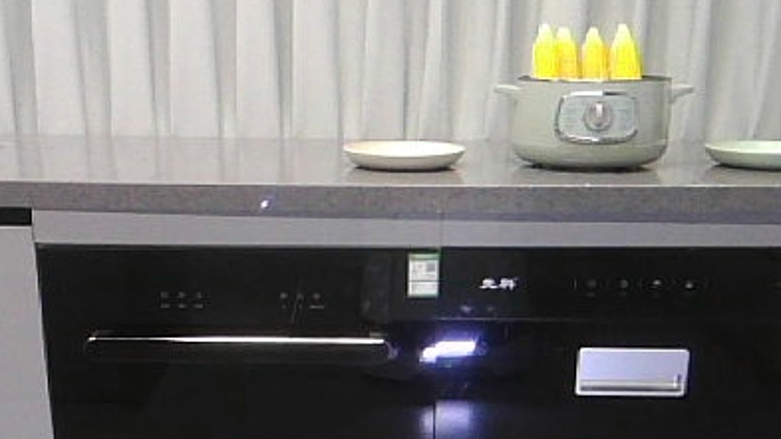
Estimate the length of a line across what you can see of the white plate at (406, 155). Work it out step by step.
Actual size ~ 17.2 cm
Opposite edges: (348, 155), (460, 155)
Apparent size = 460 - 348 = 112 px
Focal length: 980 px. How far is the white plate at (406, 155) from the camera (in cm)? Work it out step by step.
Distance from the camera = focal length * actual size / apparent size = 980 * 17.2 / 112 = 150.5 cm
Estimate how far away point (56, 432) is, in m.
1.512
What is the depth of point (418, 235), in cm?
140.8
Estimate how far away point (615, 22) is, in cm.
191.0
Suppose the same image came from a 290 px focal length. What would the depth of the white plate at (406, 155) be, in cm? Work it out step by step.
Distance from the camera = focal length * actual size / apparent size = 290 * 17.2 / 112 = 44.5 cm
